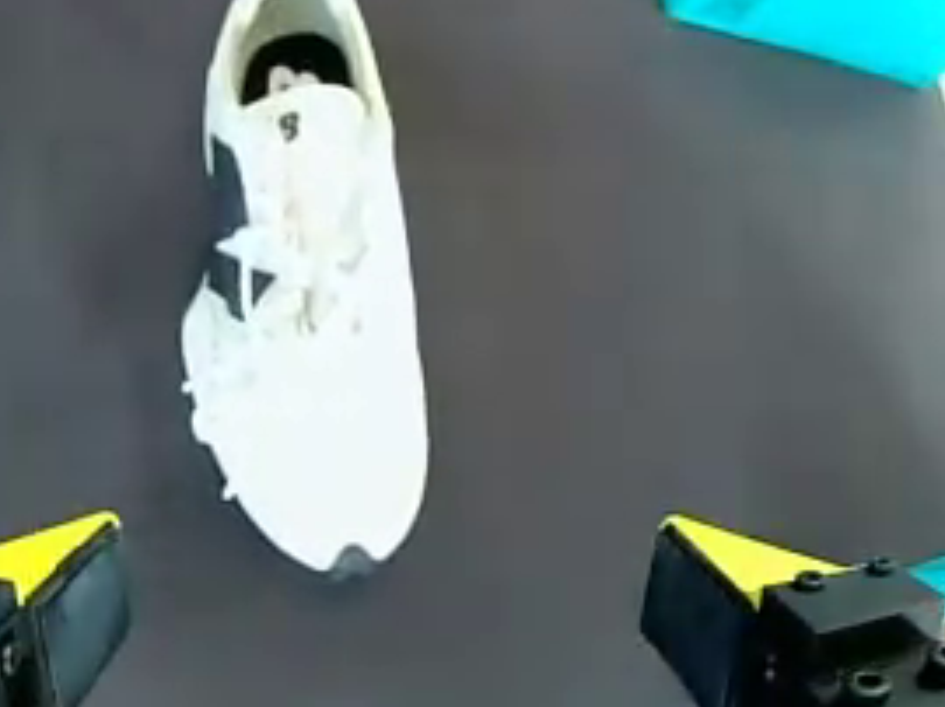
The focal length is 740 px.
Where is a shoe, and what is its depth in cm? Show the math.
Location: (299, 337)
Opposite edges: (208, 266), (406, 246)
Apparent span = sqrt((406 - 208)**2 + (266 - 246)**2) = 199 px
Actual span ~ 8.7 cm
Depth = focal length * actual span / apparent span = 740 * 8.7 / 199 = 32.4 cm
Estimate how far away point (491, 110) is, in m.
0.444
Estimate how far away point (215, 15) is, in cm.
43.2
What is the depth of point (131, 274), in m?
0.370
